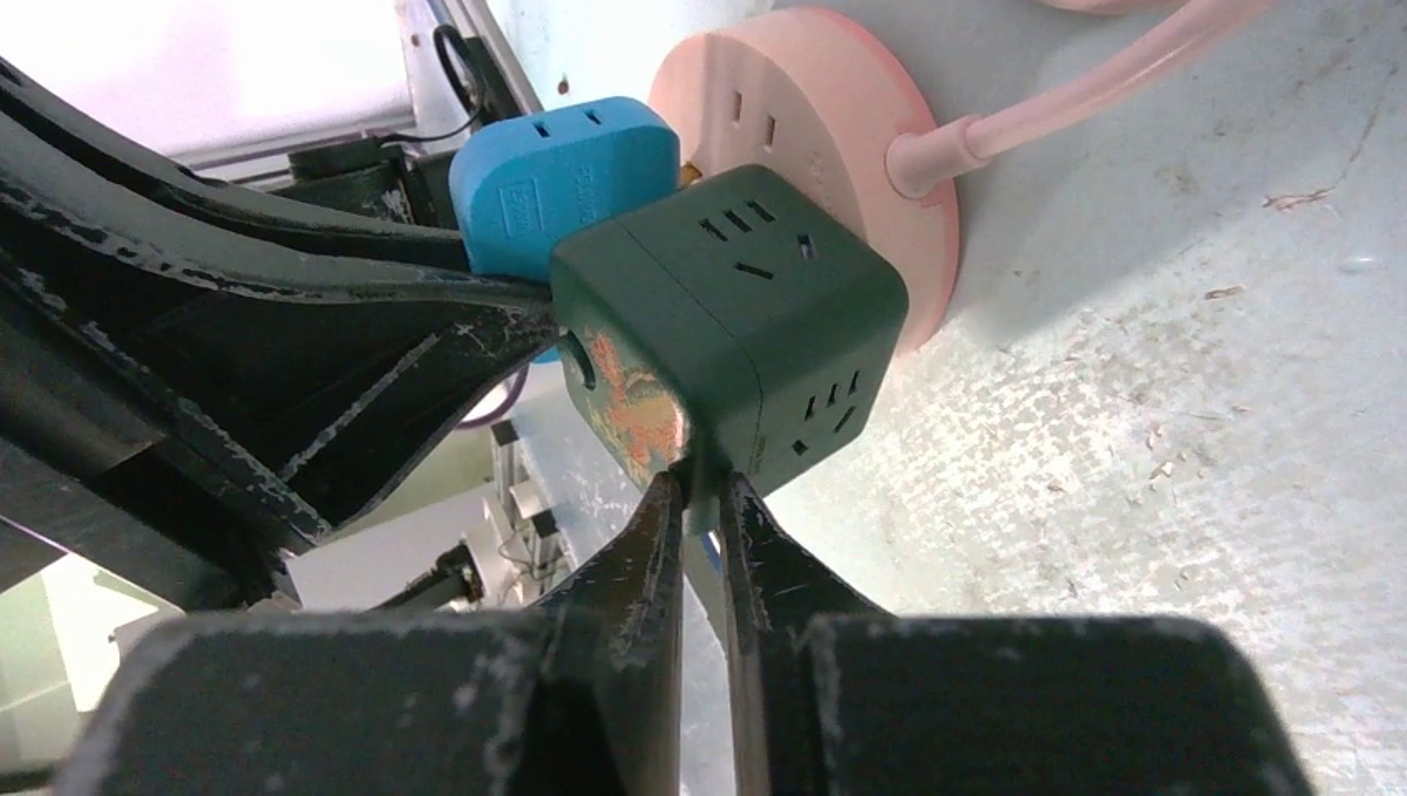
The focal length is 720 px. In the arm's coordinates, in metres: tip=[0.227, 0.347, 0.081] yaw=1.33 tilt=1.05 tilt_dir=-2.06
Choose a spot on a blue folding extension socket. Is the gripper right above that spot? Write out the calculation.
Blue folding extension socket: pixel (564, 166)
Going straight down, the gripper lands at: (813, 438)
Gap right in the picture ≈ -0.061 m
Gap up in the picture ≈ 0.049 m
Picture right, in the arm's axes = (cos(yaw), sin(yaw)) = (cos(1.33), sin(1.33)) = (0.238, 0.971)
Picture up, in the arm's axes = (-sin(yaw), cos(yaw)) = (-0.971, 0.238)
Move = gap right * picture right + gap up * picture up = -0.061 * (0.238, 0.971) + 0.049 * (-0.971, 0.238) = (-0.062, -0.048) m
Target = tip + move = (0.227, 0.347) + (-0.062, -0.048) = (0.165, 0.299) m
Distance to move = sqrt((-0.062)^2 + (-0.048)^2) = 0.078 m
Lined up (within 0.02 m)? 0.078 >= 0.02, so no
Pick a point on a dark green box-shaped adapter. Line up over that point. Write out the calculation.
Dark green box-shaped adapter: pixel (730, 305)
Going straight down, the gripper lands at: (813, 438)
Gap right in the picture ≈ -0.010 m
Gap up in the picture ≈ 0.035 m
Picture right, in the arm's axes = (cos(yaw), sin(yaw)) = (cos(1.33), sin(1.33)) = (0.238, 0.971)
Picture up, in the arm's axes = (-sin(yaw), cos(yaw)) = (-0.971, 0.238)
Move = gap right * picture right + gap up * picture up = -0.010 * (0.238, 0.971) + 0.035 * (-0.971, 0.238) = (-0.036, -0.001) m
Target = tip + move = (0.227, 0.347) + (-0.036, -0.001) = (0.191, 0.346) m
Distance to move = sqrt((-0.036)^2 + (-0.001)^2) = 0.036 m
Lined up before the move (within 0.02 m)? 0.036 >= 0.02, so no
